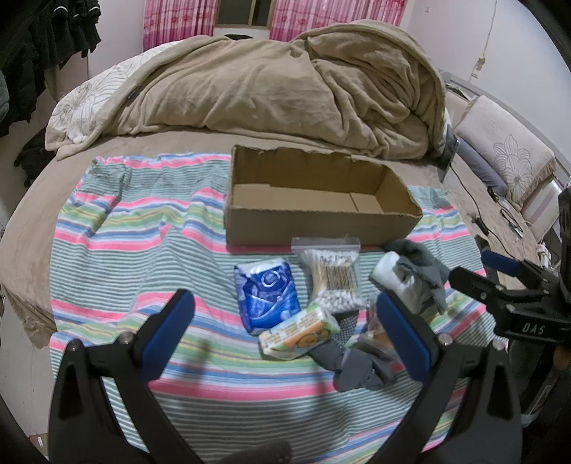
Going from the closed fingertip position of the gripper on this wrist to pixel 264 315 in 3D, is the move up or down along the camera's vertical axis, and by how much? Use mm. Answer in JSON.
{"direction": "down", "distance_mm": 46}

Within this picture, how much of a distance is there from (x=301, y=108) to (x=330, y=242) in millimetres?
361

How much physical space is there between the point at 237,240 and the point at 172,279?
90 mm

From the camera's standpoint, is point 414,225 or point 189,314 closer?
point 189,314

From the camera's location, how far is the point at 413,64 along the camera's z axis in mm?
370

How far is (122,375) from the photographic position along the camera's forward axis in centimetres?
4.4

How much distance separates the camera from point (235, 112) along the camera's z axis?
0.442 meters

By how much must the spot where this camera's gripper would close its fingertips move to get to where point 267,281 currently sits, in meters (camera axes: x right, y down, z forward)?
(-0.017, 0.016, 0.086)

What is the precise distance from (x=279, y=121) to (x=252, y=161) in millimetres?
237

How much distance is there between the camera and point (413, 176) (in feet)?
1.843

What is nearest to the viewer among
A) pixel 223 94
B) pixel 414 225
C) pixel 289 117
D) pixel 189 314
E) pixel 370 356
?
pixel 189 314

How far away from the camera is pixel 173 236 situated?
0.214 meters

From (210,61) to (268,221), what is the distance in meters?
0.543

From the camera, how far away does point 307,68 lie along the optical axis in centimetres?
45.7

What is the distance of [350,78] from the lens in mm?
440

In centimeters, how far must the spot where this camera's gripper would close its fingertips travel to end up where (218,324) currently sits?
9.4

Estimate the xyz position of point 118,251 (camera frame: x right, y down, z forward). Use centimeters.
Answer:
(-21.9, 2.6, 22.8)

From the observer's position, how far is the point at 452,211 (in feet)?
1.331

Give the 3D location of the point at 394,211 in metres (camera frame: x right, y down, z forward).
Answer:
(0.179, -0.032, 0.322)

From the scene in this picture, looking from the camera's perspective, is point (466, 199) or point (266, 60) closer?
point (266, 60)

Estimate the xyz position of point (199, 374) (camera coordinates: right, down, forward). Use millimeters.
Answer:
(-67, 115, 138)

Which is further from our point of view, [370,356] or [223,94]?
[223,94]

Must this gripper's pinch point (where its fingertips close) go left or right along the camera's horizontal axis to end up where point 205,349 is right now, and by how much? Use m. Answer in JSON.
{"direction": "left", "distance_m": 0.067}

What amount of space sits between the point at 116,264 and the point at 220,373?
7.57 inches

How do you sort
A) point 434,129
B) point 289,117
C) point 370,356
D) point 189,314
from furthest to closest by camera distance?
point 434,129
point 289,117
point 370,356
point 189,314

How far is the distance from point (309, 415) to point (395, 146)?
2.101ft

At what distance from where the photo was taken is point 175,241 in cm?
21.0
